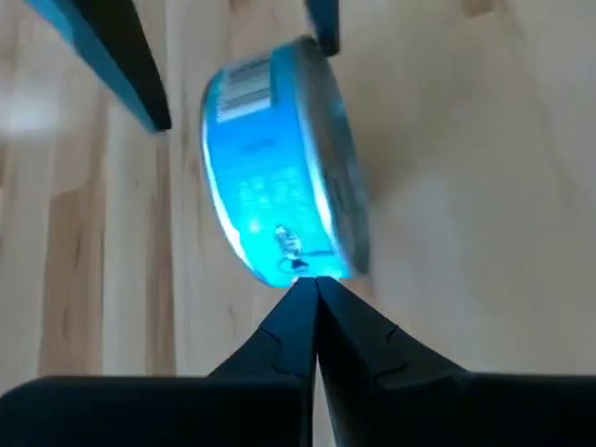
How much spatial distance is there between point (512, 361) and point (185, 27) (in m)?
0.250

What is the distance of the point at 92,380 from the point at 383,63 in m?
0.199

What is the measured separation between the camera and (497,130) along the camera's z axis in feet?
0.573

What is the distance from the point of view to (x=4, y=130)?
0.908ft

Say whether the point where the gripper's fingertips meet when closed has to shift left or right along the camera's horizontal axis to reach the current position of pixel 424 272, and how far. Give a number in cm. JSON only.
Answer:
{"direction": "right", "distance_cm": 4.6}

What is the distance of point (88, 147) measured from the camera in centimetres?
24.6

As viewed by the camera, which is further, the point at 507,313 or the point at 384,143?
the point at 384,143

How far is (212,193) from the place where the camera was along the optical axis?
111 millimetres

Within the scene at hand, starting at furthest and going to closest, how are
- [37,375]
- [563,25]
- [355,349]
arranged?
[37,375]
[563,25]
[355,349]

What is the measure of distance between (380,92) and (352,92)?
0.014 m

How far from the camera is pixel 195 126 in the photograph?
22.5 cm

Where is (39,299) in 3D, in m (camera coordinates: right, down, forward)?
(-0.150, 0.044, 0.225)

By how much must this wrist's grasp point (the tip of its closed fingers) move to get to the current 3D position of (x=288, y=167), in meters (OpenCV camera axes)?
(-0.008, -0.035, -0.005)

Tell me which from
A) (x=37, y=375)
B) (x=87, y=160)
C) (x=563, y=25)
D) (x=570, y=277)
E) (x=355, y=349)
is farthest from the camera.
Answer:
(x=87, y=160)

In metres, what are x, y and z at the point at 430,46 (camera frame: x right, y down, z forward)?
(0.063, -0.085, 0.195)

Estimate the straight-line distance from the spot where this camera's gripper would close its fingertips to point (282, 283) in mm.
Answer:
16

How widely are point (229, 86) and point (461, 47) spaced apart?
130 mm

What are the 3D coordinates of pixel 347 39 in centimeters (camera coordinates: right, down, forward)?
(2.5, -9.6, 21.0)

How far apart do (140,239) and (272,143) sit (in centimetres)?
13.8

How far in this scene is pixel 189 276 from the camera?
200mm

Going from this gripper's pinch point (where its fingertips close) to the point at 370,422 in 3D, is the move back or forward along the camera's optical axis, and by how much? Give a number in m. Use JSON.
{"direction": "back", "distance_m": 0.047}

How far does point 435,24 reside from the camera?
0.198 metres

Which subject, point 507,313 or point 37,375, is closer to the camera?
point 507,313

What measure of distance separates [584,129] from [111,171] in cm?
23.7

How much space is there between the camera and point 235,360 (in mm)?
63

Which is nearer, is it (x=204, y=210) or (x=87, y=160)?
(x=204, y=210)

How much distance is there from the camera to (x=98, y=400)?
34 mm
